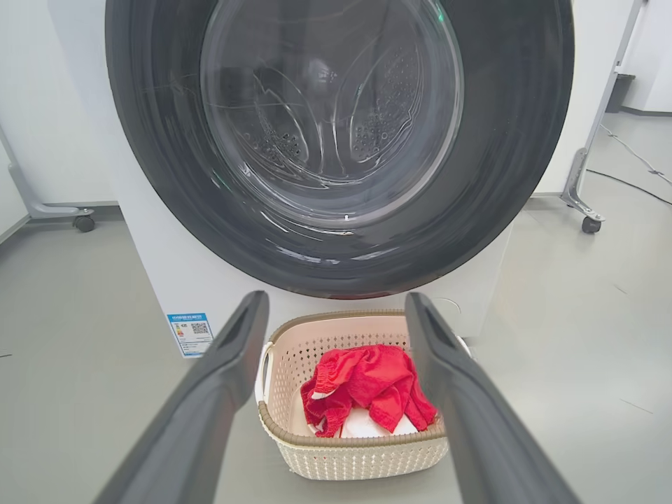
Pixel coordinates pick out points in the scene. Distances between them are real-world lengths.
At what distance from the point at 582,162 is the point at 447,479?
1126 mm

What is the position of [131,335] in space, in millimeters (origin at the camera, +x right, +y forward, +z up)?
(-441, 733, -182)

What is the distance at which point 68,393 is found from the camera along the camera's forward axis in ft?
2.001

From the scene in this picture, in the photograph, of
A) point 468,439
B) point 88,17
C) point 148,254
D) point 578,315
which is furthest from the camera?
point 578,315

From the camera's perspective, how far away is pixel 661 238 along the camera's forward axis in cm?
106.6

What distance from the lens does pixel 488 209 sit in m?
0.396

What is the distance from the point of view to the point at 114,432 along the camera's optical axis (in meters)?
0.544

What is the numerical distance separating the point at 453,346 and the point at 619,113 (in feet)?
12.460

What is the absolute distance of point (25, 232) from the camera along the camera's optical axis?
1.165 metres

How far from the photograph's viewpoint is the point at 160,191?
17.24 inches

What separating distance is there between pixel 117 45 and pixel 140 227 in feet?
0.764

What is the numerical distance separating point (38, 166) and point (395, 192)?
1218 mm

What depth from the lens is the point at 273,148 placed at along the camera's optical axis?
485 mm

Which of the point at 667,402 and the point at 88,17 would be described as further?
the point at 667,402

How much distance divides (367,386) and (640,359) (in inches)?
23.72

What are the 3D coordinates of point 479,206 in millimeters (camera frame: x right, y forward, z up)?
(175, 413, 54)

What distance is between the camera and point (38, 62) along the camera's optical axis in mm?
932

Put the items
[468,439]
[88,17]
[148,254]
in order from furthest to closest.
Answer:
1. [148,254]
2. [88,17]
3. [468,439]

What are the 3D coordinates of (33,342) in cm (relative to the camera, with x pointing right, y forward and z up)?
(-65.6, 72.2, -19.6)

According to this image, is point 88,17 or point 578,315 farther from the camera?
point 578,315

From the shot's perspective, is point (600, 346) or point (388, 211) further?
point (600, 346)

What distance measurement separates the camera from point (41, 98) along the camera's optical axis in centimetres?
98.3

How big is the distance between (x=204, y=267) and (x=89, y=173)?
87.0 cm
